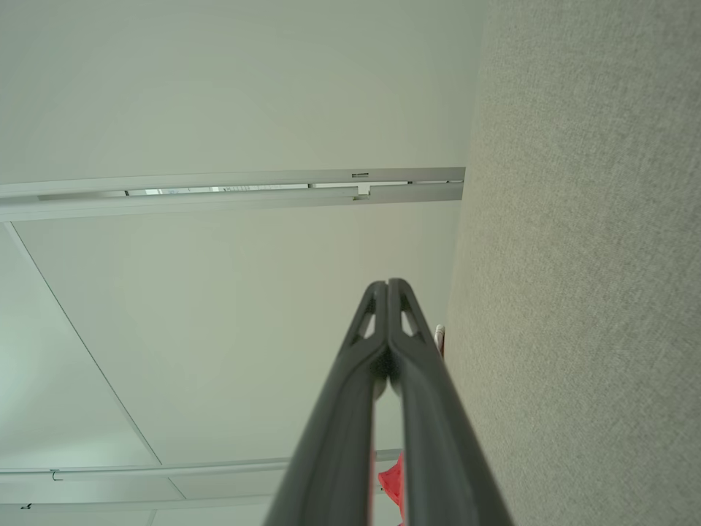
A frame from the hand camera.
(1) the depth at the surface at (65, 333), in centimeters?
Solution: 98.4cm
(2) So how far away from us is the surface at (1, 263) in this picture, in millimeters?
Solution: 869mm
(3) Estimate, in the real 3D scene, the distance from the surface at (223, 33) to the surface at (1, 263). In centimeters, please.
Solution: 75.7cm
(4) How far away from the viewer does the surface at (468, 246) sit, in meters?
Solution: 0.398m
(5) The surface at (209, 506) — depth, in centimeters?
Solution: 149.2cm
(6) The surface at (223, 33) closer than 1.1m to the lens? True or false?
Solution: true
